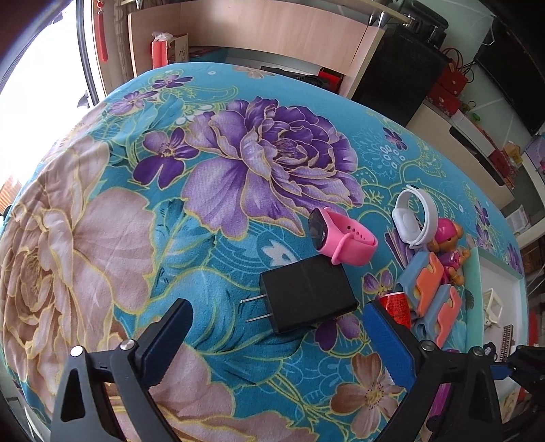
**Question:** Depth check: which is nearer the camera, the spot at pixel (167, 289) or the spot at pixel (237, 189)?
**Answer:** In the depth comparison of the spot at pixel (167, 289) and the spot at pixel (237, 189), the closer one is the spot at pixel (167, 289).

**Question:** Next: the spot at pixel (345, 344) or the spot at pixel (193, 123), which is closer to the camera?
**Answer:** Out of the spot at pixel (345, 344) and the spot at pixel (193, 123), closest to the camera is the spot at pixel (345, 344).

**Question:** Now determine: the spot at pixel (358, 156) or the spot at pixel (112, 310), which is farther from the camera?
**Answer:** Of the spot at pixel (358, 156) and the spot at pixel (112, 310), the one farther from the camera is the spot at pixel (358, 156).

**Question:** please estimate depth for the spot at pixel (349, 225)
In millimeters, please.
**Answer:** From where the picture was taken, the spot at pixel (349, 225) is about 157mm away.

